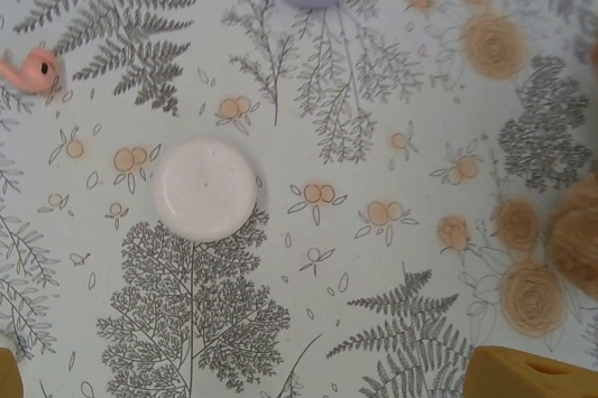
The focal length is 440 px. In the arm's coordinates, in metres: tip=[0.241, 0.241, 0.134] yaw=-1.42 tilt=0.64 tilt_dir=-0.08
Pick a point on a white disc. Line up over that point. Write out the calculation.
White disc: pixel (205, 187)
Spot straight below the gripper: (200, 321)
Offset right in the image ≈ 0.000 m
Offset up in the image ≈ 0.062 m
Image right, in the arm's axes = (cos(yaw), sin(yaw)) = (cos(-1.42), sin(-1.42)) = (0.150, -0.989)
Image up, in the arm's axes = (-sin(yaw), cos(yaw)) = (0.989, 0.150)
Move = offset right × image right + offset up × image up = 0.000 × (0.150, -0.989) + 0.062 × (0.989, 0.150) = (0.061, 0.009) m
New position = tip + move = (0.241, 0.241) + (0.061, 0.009) = (0.302, 0.250) m
Distance to move = √(0.061² + 0.009²) = 0.062 m
Lined up before the move (within 0.02 m)? 0.062 ≥ 0.02, so no
